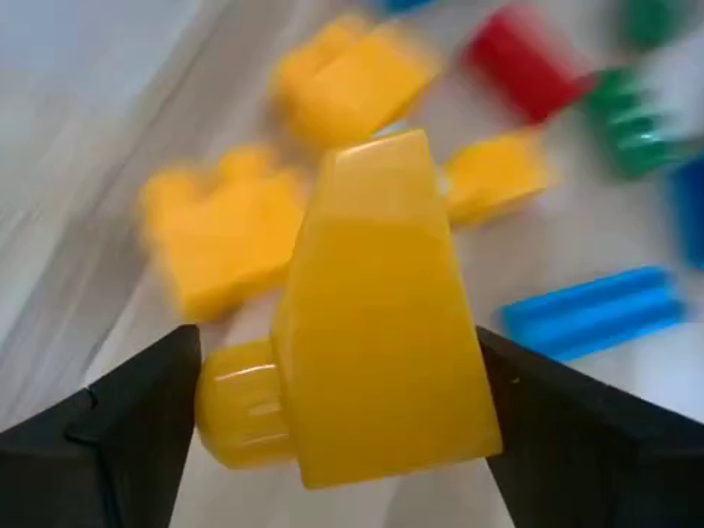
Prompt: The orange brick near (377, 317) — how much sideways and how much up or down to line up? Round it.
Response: Right by 1cm; up by 2cm.

